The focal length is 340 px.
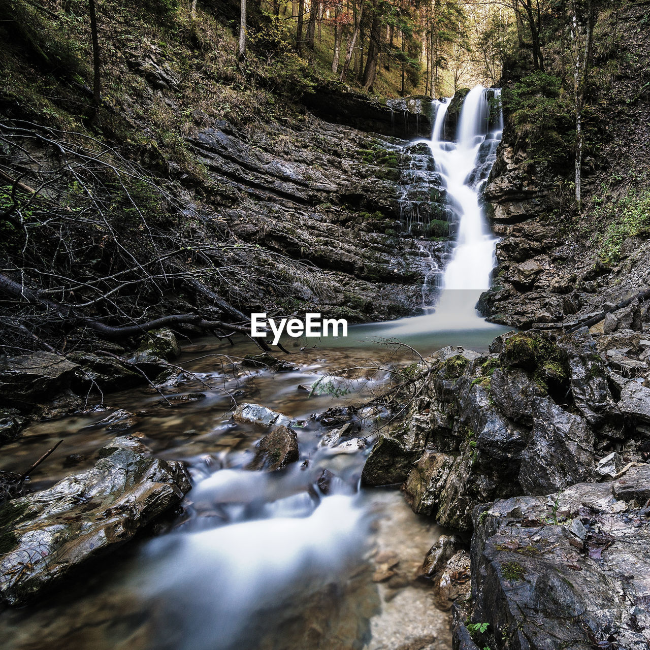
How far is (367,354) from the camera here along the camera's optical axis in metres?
7.99

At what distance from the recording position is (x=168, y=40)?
13.0 meters

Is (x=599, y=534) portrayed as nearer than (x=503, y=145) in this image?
Yes

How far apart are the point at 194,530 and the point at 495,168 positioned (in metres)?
16.4

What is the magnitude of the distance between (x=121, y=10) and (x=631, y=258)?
17.9 m

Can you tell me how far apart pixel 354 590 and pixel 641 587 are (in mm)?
1791

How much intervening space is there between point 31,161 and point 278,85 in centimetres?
1573

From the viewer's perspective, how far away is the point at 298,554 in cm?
286

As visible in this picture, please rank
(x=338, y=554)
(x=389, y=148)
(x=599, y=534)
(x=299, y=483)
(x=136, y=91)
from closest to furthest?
(x=599, y=534)
(x=338, y=554)
(x=299, y=483)
(x=136, y=91)
(x=389, y=148)

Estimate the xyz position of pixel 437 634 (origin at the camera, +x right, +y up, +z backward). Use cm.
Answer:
(67, -185, -201)

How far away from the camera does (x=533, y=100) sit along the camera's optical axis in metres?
13.1

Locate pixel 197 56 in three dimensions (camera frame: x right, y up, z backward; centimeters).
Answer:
(-519, 1096, -1371)

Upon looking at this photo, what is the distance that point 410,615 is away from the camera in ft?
7.05

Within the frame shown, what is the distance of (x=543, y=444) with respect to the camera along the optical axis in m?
2.25

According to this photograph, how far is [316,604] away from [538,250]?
1287 centimetres

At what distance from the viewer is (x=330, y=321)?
37.5 ft

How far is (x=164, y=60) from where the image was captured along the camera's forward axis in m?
12.6

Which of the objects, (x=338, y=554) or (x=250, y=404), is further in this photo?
(x=250, y=404)

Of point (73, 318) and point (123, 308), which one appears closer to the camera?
point (73, 318)

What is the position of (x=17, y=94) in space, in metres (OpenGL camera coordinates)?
(-6.55, 4.90, -7.14)

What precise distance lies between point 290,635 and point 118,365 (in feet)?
15.7

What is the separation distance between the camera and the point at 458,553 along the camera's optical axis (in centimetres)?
242

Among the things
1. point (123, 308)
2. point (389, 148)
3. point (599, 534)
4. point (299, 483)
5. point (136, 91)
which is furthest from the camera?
point (389, 148)
